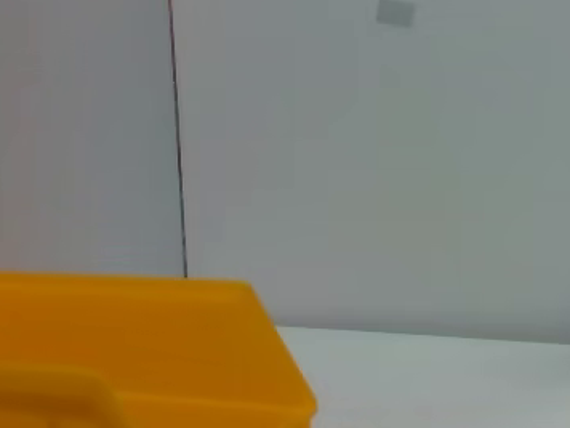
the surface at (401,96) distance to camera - 0.790 meters
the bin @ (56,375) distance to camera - 0.370 meters
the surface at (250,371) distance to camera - 0.491 meters
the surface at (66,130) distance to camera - 0.708 meters
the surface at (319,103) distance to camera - 0.813 meters
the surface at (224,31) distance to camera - 0.827 meters
